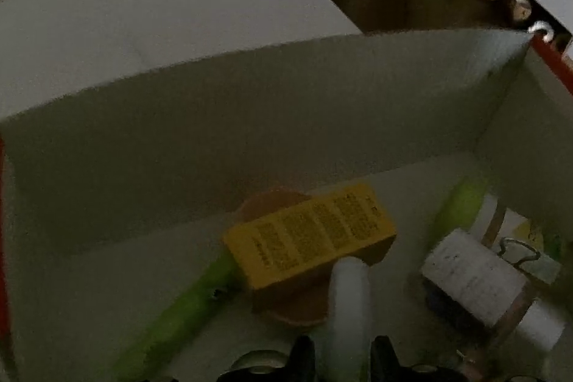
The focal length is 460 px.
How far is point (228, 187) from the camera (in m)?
0.24
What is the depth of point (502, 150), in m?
0.28
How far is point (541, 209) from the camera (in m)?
0.26
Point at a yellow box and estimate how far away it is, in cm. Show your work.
Position in the image: (284, 249)
Edges: (241, 269), (385, 211)
Size in the image = √((385 − 241)² + (269 − 211)²) = 155 px
Actual size ≈ 6.9 cm
Depth = focal length × actual size ÷ size in the image = 460 × 6.9 ÷ 155 = 20.5 cm
